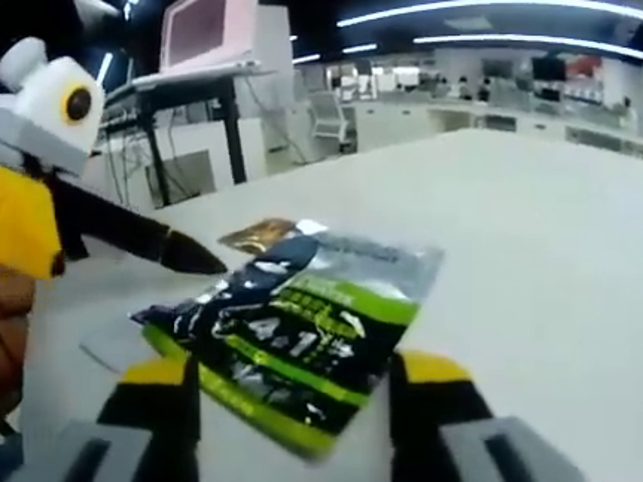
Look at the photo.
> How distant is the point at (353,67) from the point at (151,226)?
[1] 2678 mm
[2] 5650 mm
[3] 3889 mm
2
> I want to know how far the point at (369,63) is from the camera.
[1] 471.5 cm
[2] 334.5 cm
1
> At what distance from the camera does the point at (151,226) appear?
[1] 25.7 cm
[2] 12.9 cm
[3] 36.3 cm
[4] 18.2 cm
4
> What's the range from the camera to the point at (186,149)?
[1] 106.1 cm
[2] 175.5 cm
2
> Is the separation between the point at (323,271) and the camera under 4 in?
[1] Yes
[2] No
2
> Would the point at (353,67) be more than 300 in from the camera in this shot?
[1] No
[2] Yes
1
